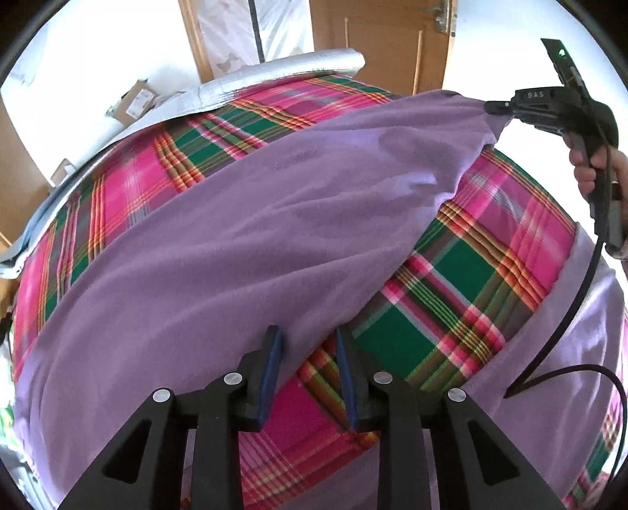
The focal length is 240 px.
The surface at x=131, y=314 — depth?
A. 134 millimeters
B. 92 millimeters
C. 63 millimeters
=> A. 134 millimeters
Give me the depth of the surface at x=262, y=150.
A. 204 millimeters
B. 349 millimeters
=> A. 204 millimeters
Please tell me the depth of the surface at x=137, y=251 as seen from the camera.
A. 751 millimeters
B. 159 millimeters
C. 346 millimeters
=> B. 159 millimeters
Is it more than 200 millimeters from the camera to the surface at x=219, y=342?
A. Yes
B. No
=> B. No
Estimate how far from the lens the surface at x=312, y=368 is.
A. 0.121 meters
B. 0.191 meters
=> A. 0.121 meters
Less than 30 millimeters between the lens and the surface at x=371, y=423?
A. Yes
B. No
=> B. No
